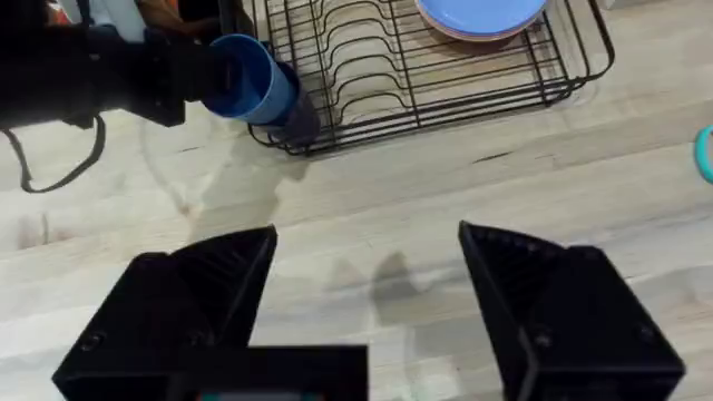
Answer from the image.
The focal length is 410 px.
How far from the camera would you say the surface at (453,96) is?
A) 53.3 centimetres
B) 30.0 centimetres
A
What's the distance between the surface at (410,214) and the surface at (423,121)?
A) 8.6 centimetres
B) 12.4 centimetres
B
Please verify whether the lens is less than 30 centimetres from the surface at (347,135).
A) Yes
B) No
B
